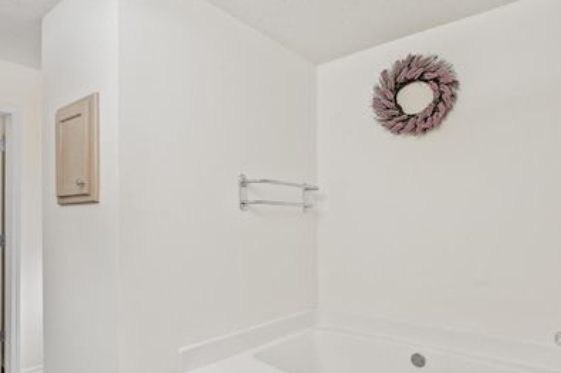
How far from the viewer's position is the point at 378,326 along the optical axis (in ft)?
7.70

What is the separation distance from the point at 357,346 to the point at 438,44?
6.03ft

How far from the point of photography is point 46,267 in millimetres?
1981

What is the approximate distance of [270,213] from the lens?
2345mm

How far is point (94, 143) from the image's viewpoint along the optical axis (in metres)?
1.68

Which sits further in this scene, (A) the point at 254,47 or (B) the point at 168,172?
(A) the point at 254,47

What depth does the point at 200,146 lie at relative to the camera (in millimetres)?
1957

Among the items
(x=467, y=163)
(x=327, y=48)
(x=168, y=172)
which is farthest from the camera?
(x=327, y=48)

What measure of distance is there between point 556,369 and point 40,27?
3.24 m

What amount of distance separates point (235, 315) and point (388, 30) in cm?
184

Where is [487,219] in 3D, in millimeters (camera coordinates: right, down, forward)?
(1095, 180, 2070)

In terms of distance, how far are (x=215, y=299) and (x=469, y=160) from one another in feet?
5.10

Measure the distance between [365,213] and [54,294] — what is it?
1.84 metres

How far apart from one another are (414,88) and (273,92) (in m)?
0.83

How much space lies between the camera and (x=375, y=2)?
6.75ft

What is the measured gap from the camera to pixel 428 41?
233 centimetres

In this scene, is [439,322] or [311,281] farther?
[311,281]

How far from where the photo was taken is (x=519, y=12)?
6.77ft

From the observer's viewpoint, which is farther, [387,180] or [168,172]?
[387,180]

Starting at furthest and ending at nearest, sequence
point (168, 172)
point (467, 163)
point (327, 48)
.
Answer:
point (327, 48), point (467, 163), point (168, 172)

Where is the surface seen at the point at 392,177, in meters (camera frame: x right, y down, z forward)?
(0.69, -0.04, 2.41)

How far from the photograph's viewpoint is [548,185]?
6.26 feet

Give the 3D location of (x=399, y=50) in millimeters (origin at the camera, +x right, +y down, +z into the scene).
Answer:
(717, -810, 2433)
